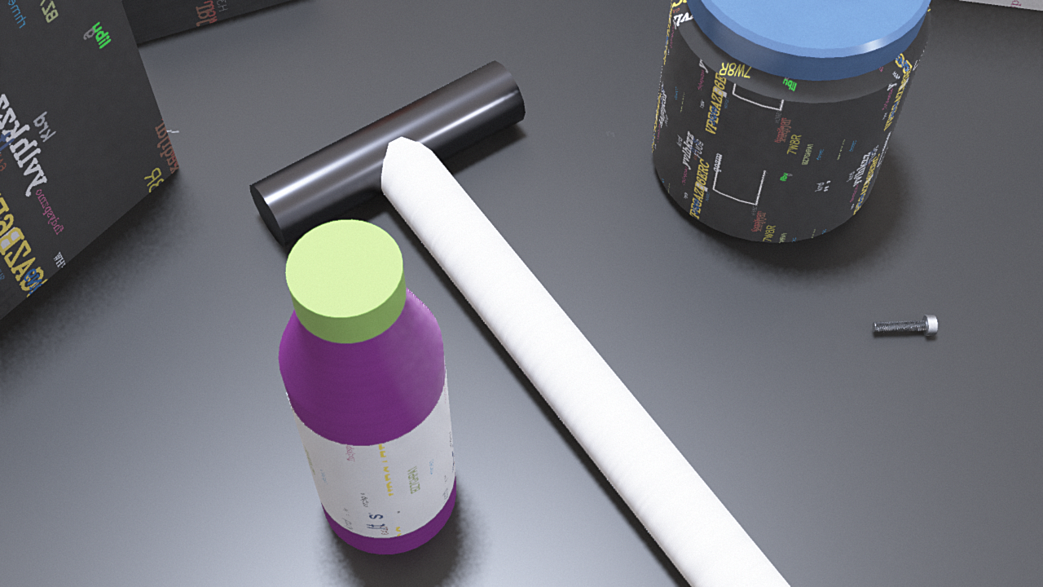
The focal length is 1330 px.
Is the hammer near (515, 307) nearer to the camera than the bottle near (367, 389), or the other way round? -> The bottle
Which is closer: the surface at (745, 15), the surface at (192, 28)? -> The surface at (745, 15)
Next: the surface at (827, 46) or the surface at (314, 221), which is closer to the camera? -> The surface at (827, 46)
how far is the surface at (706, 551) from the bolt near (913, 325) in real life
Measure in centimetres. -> 12.9 centimeters
